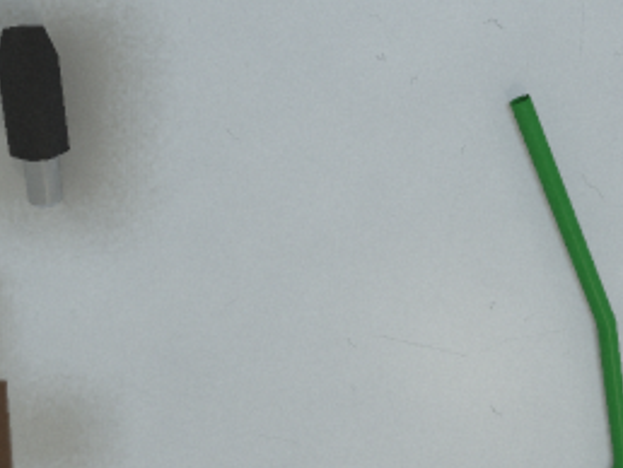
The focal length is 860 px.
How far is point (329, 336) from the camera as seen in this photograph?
242 millimetres

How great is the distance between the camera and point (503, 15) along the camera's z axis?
216 mm

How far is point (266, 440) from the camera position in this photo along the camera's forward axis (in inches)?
9.96

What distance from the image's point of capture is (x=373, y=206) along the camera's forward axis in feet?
0.754

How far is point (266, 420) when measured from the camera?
0.251 metres

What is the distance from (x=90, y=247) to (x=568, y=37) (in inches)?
5.17

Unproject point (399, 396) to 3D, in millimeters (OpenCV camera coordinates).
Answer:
(25, 47, 251)

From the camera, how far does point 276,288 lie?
23.6 centimetres

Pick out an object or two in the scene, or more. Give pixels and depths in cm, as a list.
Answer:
- plug [35,109]: 19.8 cm

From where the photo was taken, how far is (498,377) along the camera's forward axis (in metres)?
0.251

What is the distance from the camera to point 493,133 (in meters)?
0.226

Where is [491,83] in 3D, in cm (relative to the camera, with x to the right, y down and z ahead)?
(4.4, -3.7, 22.1)
